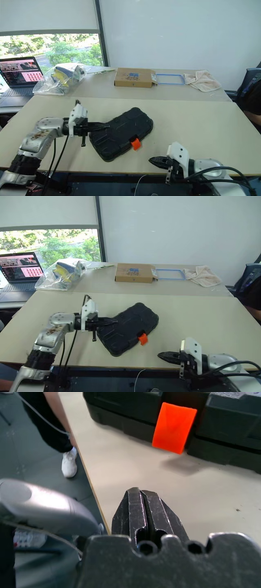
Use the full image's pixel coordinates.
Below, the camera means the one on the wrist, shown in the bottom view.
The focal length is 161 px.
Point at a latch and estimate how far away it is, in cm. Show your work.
Pixel: (174, 426)
Edge pixels: (167, 450), (179, 406)
Apparent size = √((179 − 167)² + (450 − 406)²) = 46 px
True size ≈ 3.9 cm
Depth = focal length × true size ÷ apparent size = 161 × 3.9 ÷ 46 = 13.7 cm
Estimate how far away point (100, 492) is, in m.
0.170
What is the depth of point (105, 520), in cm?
15.6
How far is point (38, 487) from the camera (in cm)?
35.7
